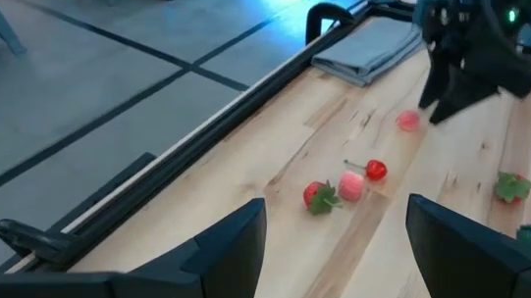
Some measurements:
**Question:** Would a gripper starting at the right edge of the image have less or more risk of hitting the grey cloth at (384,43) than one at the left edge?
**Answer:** more

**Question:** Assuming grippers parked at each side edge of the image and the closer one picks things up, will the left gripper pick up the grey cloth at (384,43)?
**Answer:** no

